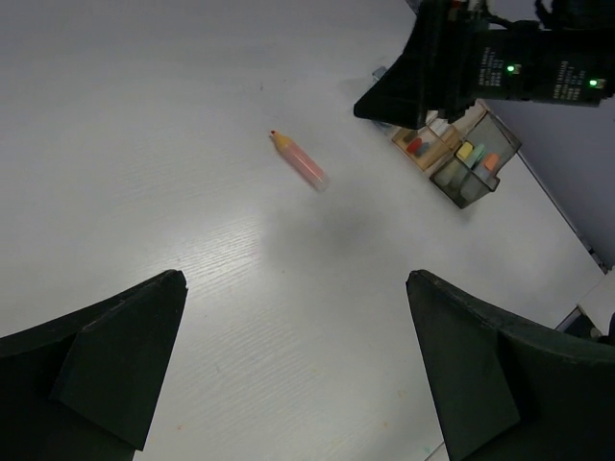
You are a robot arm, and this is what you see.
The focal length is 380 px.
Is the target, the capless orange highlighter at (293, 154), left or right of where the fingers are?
I'd say left.
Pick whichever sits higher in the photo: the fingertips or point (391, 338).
In the photo, the fingertips appear higher than point (391, 338).
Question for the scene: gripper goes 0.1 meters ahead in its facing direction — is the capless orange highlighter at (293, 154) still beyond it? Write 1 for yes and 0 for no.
1
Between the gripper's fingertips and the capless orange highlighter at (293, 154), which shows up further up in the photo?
The capless orange highlighter at (293, 154) is further up in the photo.
